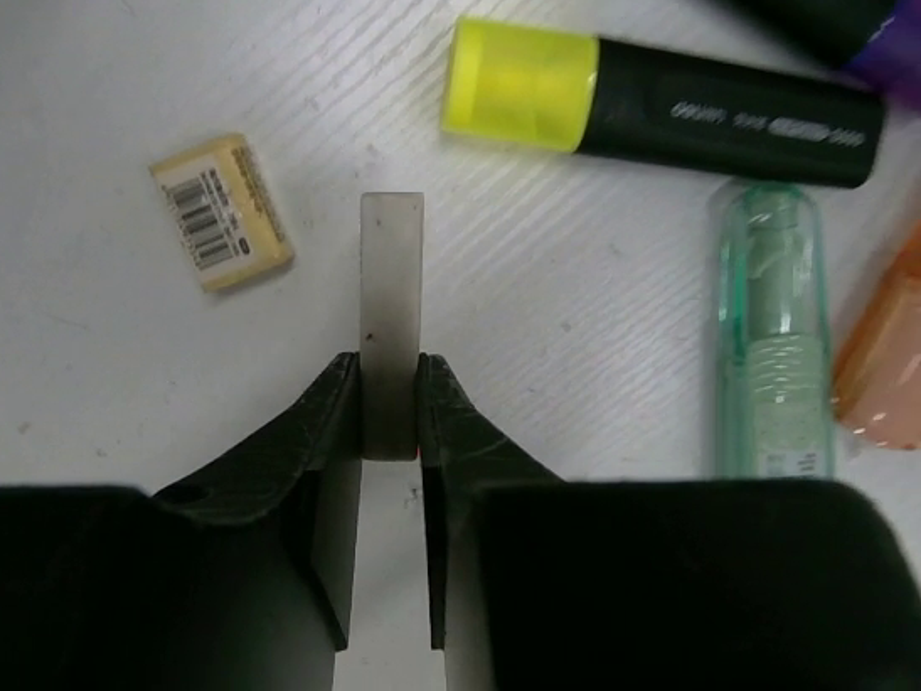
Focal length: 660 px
Is the eraser @ (219, 213) most distant from the right or left edge of the photo?
Answer:
right
Suppose a haze effect is added that grows stronger toward the top of the picture; which of the pale strip @ (393, 278) or the highlighter @ (662, 110) looks hazier?
Answer:
the highlighter
After rotating the image 180 degrees, would the pale strip @ (393, 278) be shown higher than the highlighter @ (662, 110)?
Answer:
yes
Would a gripper moving from the pale strip @ (393, 278) to the highlighter @ (662, 110) need to go leftward in the frame?
Answer:
no
In the camera view, does sliding the pale strip @ (393, 278) toward the eraser @ (219, 213) mean moving it left or right?
Answer:
left
